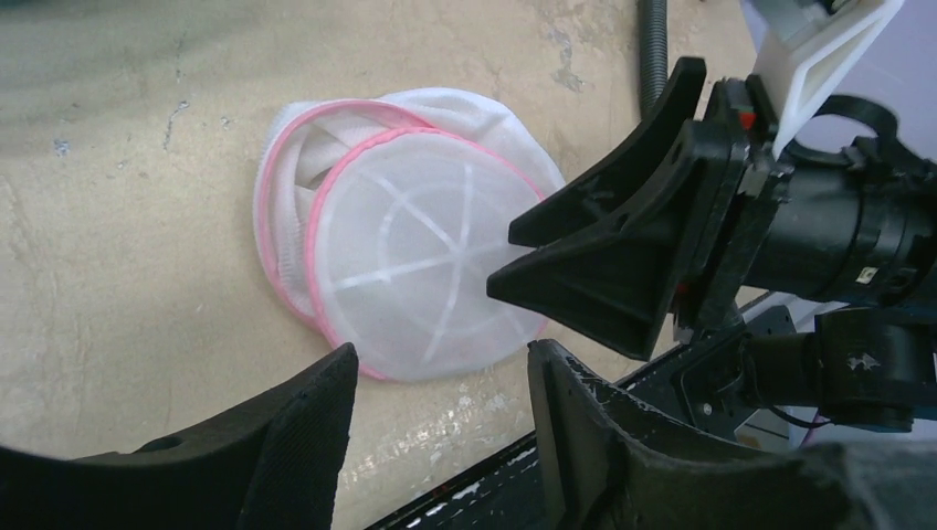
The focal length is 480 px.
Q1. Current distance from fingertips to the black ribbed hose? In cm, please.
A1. 41 cm

